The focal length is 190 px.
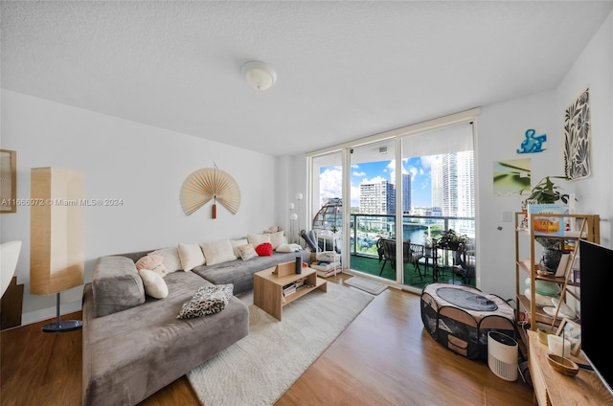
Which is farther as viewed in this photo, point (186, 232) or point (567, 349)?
point (186, 232)

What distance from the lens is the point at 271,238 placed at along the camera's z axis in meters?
3.95

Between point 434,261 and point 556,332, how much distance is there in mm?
1683

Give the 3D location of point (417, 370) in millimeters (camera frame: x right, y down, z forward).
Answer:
(883, 1334, 1554)

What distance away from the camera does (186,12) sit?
1.18 meters

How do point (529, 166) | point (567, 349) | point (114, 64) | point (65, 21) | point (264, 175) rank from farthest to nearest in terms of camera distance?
point (264, 175), point (529, 166), point (114, 64), point (65, 21), point (567, 349)

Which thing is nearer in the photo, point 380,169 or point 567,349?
point 567,349

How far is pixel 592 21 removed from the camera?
1.24m

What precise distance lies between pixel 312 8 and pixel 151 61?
53.8 inches

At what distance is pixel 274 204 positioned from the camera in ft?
15.6

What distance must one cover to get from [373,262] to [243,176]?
10.4ft

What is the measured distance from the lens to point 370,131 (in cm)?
315

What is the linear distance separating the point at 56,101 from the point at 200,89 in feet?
5.82

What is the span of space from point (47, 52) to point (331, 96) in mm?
2333

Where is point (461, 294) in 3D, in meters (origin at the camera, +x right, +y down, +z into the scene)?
(1.54, 0.91, 1.94)

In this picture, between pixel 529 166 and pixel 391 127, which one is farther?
pixel 391 127

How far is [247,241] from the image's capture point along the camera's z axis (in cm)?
372

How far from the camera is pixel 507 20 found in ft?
4.01

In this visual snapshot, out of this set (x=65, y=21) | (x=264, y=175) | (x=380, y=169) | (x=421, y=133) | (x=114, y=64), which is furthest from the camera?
(x=264, y=175)

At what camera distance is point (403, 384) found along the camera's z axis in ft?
4.72

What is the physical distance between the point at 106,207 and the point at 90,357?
204cm

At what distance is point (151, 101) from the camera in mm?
2195

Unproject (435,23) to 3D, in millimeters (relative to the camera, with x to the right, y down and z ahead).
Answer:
(821, -1144, 1240)
